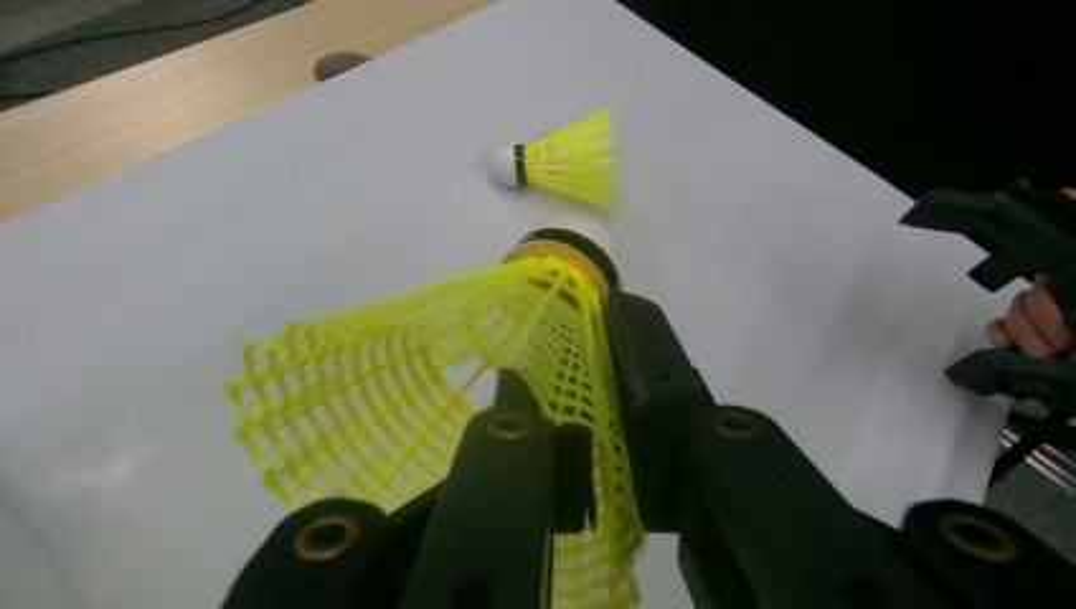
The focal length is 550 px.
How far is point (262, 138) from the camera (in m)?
0.348
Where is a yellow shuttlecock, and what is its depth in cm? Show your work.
Position in the image: (562, 163)
Edges: (491, 158), (612, 158)
Apparent size = 612 − 491 = 121 px
Real size ≈ 7.9 cm
Depth = focal length × real size / apparent size = 550 × 7.9 / 121 = 35.9 cm
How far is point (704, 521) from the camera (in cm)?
7.0
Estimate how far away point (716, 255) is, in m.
0.382
